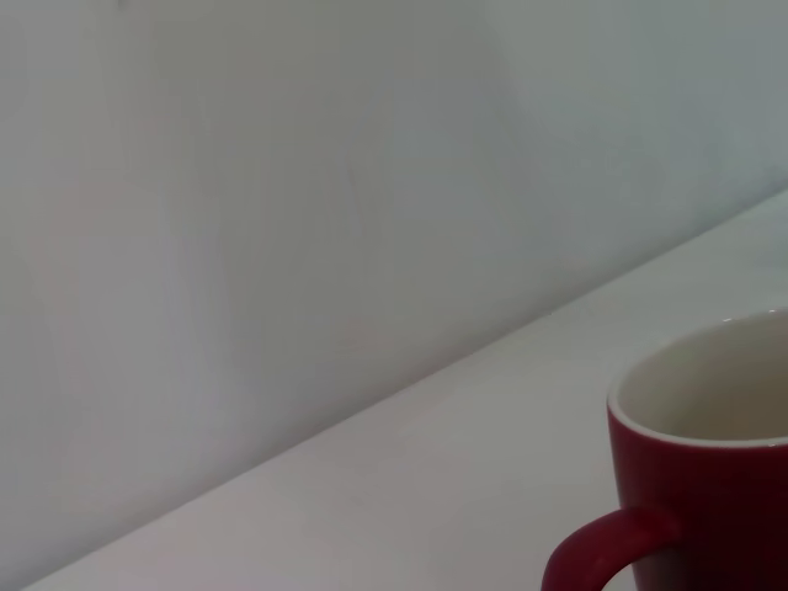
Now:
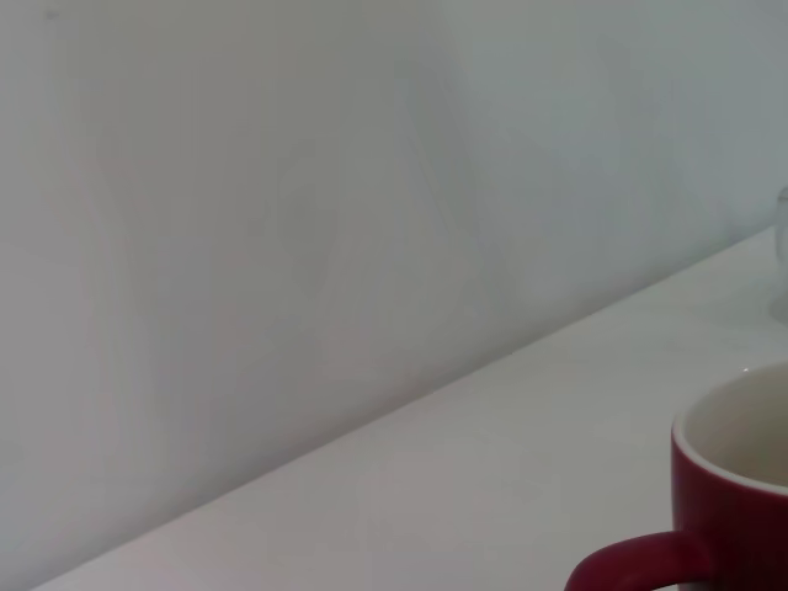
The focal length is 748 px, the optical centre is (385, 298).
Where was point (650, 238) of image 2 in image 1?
[692, 192]
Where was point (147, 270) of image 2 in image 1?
[219, 238]
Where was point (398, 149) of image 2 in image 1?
[445, 116]
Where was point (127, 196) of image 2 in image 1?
[199, 170]
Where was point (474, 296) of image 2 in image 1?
[522, 254]
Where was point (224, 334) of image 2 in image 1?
[290, 297]
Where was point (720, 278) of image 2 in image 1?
[763, 229]
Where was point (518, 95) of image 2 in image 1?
[559, 58]
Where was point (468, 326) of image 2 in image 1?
[517, 284]
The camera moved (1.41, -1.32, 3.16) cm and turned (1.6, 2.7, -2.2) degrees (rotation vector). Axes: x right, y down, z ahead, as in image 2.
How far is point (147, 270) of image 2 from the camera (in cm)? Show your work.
In image 1: (219, 238)
Lens distortion: small
Without the rotation = (219, 238) rotated by (-1.6, -2.7, 2.2) degrees = (184, 251)
Parallax in x = 184 − 147 = 37 px
Pixels from centre = 184 − 385 = -201 px
Depth = (focal length × move right − pixels from centre × move ahead) / parallax = (748 × 1.41 − (-201) × 3.16) / 37 = (1054.68 − (-635.16)) / 37 = 1689.84 / 37 = 45.7 cm
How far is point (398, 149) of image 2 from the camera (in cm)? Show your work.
In image 1: (445, 116)
Lens distortion: small
Without the rotation = (445, 116) rotated by (-1.6, -2.7, 2.2) degrees = (416, 140)
Parallax in x = 416 − 398 = 18 px
Pixels from centre = 416 − 385 = 31 px
Depth = (focal length × move right − pixels from centre × move ahead) / parallax = (748 × 1.41 − 31 × 3.16) / 18 = (1054.68 − 97.96) / 18 = 956.72 / 18 = 53.2 cm
